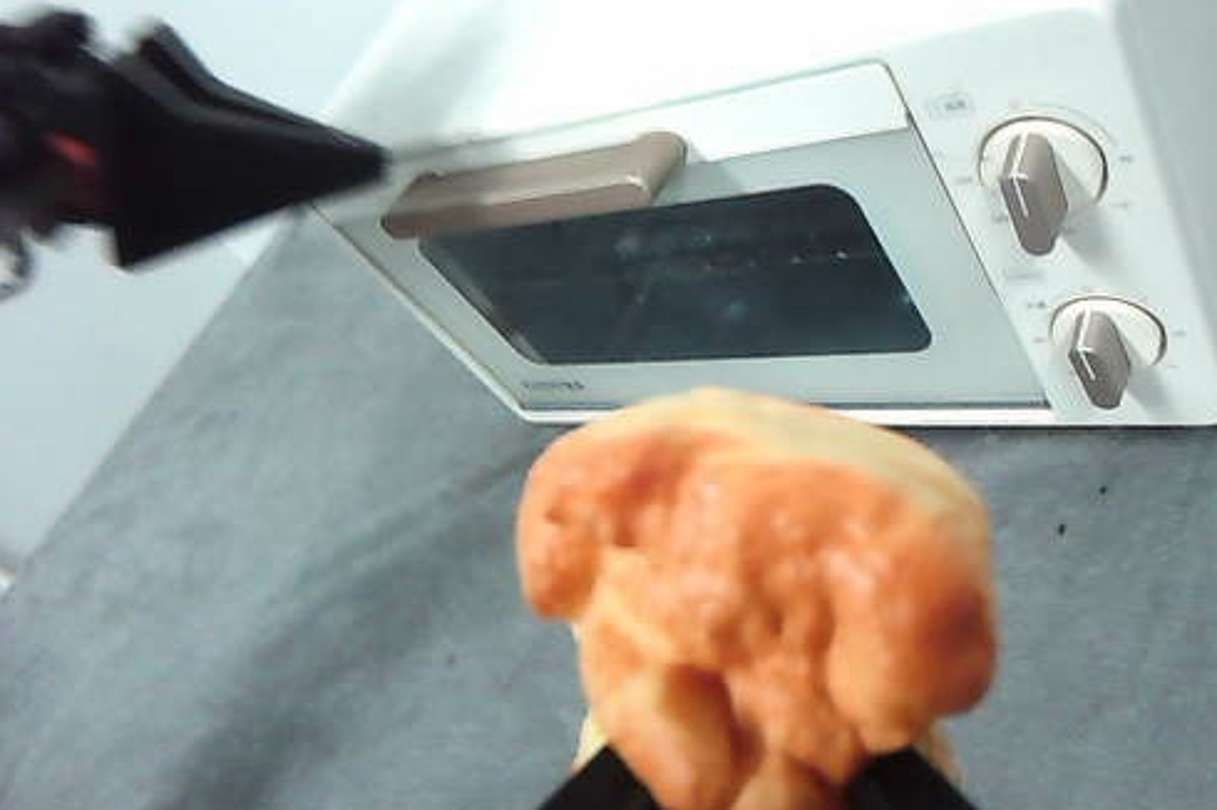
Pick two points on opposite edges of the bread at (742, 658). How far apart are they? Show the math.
Real size ≈ 3.8 cm
Endpoints: (602, 731), (986, 532)
Size in the image = √((986 − 602)² + (731 − 532)²) = 433 px
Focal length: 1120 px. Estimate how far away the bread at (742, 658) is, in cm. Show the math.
Depth = focal length × real size ÷ size in the image = 1120 × 3.8 ÷ 433 = 9.8 cm
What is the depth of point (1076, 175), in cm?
32.1
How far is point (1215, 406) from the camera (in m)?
0.388
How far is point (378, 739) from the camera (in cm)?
54.7
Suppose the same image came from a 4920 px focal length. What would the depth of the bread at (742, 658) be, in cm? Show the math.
Depth = focal length × real size ÷ size in the image = 4920 × 3.8 ÷ 433 = 43.2 cm
